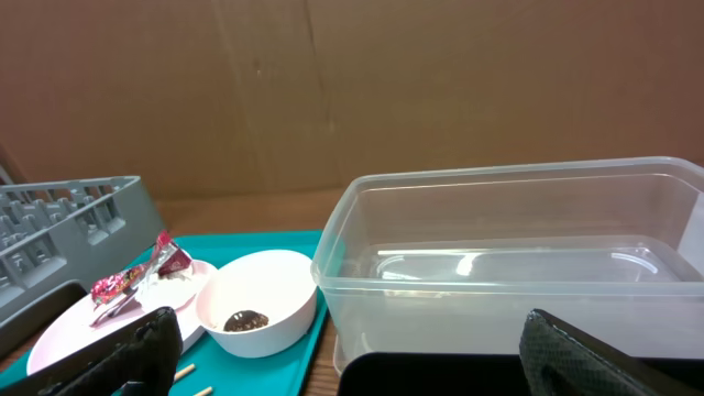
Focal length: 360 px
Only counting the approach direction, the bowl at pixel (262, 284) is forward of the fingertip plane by twenty-four centimetres.
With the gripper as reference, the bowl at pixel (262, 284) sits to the left.
